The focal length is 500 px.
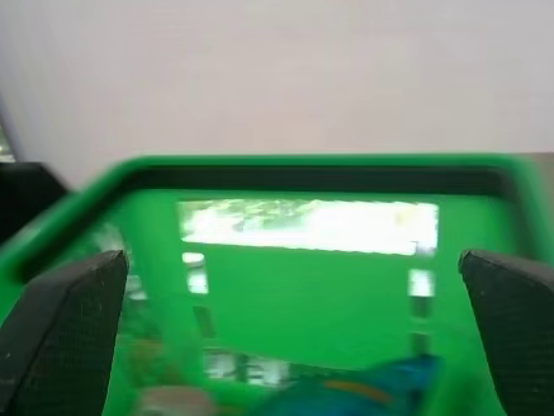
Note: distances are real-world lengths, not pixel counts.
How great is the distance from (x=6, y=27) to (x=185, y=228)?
2.353 feet

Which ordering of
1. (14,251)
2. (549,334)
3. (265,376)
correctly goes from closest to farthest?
(549,334) → (14,251) → (265,376)

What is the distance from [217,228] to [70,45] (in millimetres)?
643

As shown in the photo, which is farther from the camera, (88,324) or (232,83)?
(232,83)

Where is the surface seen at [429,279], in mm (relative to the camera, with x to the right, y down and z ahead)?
(86, 41, 287)

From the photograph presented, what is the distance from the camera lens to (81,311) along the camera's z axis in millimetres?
75

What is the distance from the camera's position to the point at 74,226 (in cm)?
28.1

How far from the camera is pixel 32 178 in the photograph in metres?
0.790

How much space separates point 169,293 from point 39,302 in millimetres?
280

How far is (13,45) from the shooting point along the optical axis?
0.842 metres

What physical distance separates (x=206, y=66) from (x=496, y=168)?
1.960ft

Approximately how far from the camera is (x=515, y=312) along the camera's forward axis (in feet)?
0.279

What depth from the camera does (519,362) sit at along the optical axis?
3.26 inches

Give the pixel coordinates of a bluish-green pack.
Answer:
(344, 414)

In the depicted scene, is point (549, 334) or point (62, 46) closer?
point (549, 334)

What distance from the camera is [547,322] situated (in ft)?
0.249

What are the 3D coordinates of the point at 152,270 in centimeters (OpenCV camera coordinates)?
(-8.6, 4.3, 33.9)

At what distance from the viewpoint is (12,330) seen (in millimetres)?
65
